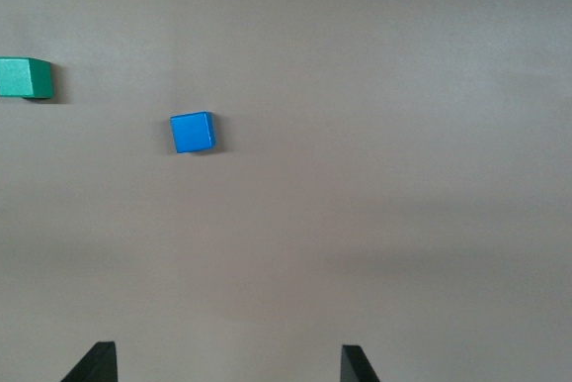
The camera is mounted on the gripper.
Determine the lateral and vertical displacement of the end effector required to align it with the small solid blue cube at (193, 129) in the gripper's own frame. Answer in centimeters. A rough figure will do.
7 cm left and 13 cm up should do it.

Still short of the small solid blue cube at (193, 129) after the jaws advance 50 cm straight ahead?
No

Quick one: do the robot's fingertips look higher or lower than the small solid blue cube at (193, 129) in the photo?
The robot's fingertips are lower in the photo.

